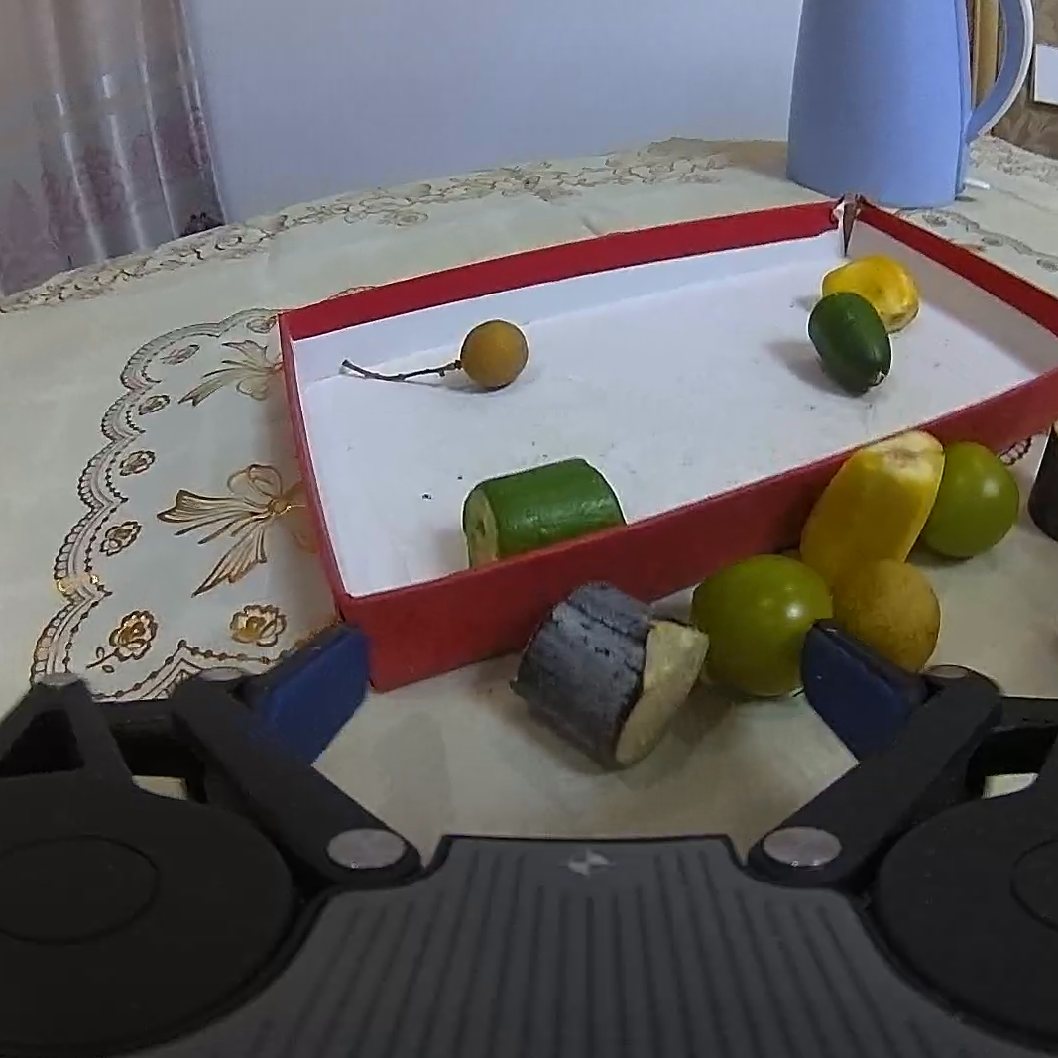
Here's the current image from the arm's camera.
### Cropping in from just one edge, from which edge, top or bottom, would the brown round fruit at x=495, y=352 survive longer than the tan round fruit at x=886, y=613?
bottom

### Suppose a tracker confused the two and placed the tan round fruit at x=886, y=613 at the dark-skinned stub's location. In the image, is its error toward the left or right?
left

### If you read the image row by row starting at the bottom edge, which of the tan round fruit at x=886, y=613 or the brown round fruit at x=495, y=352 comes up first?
the tan round fruit

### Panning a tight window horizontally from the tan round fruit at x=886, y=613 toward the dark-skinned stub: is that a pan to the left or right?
left

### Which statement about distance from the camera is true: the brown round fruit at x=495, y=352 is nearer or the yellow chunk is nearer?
the yellow chunk is nearer

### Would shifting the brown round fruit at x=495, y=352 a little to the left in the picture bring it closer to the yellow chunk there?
no

